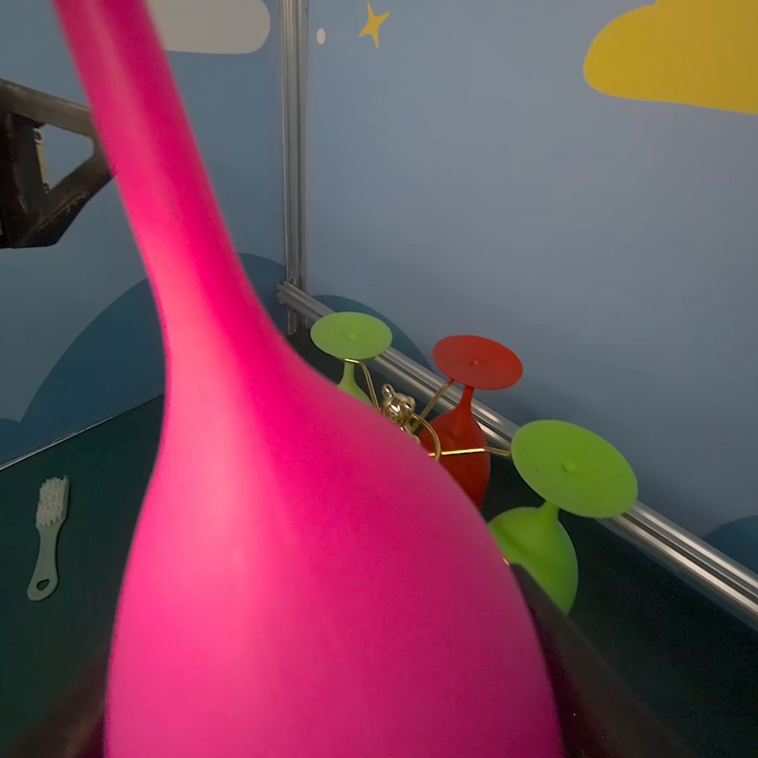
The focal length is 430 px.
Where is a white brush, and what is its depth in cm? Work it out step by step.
Pixel: (52, 493)
Opposite edges: (40, 599), (55, 477)
Size in pixels = √((55 - 40)² + (599 - 477)²) = 123 px
Actual size ≈ 15.6 cm
Depth = focal length · actual size / size in pixels = 430 · 15.6 / 123 = 54.5 cm
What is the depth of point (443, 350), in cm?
38.5
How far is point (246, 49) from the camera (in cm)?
69.7
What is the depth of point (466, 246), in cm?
62.4
